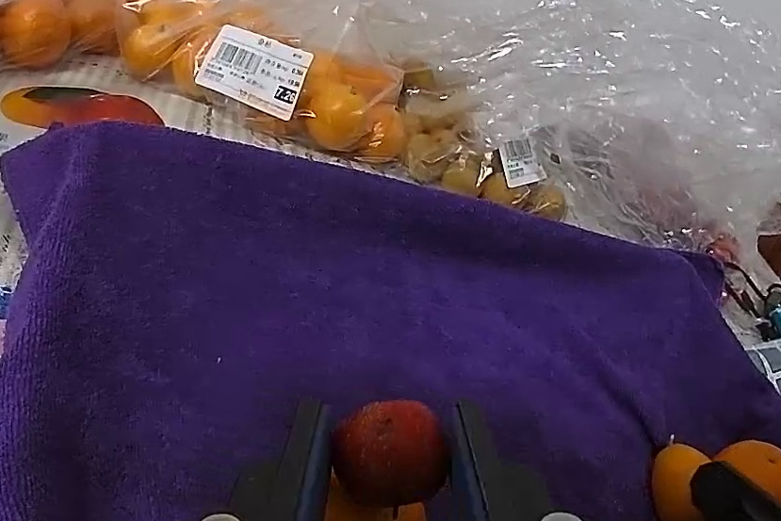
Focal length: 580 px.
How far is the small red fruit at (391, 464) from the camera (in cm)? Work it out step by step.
Actual span ~ 2.2 cm
Edges: (387, 400), (394, 508)
Span in the image = sqrt((394 - 387)**2 + (508 - 400)**2) = 108 px
Depth = focal length * actual span / span in the image = 580 * 2.2 / 108 = 11.8 cm
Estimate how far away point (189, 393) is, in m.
0.162
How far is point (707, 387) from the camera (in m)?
0.277
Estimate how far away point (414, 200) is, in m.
0.242
